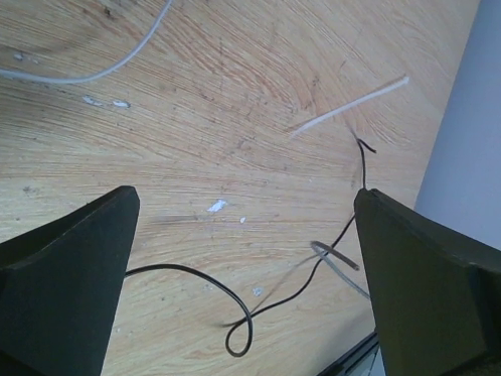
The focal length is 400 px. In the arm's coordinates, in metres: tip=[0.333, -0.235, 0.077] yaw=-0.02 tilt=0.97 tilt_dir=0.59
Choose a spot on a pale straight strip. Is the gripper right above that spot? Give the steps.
Pale straight strip: pixel (402, 81)
Where the gripper would land: (117, 153)
Error right in the picture ≈ 0.383 m
Error up in the picture ≈ -0.023 m, after correcting for the viewing angle (in raw pixels, the point is above the landing spot)
Picture right, in the arm's axes = (cos(yaw), sin(yaw)) = (cos(-0.02), sin(-0.02)) = (1.000, -0.020)
Picture up, in the arm's axes = (-sin(yaw), cos(yaw)) = (0.020, 1.000)
Move = error right · picture right + error up · picture up = 0.383 · (1.000, -0.020) + (-0.023) · (0.020, 1.000) = (0.383, -0.031) m
Target = tip + move = (0.333, -0.235) + (0.383, -0.031) = (0.716, -0.266) m
Distance to move = √(0.383² + (-0.031)²) = 0.384 m
Lined up (within 0.02 m)? 0.384 ≥ 0.02, so no
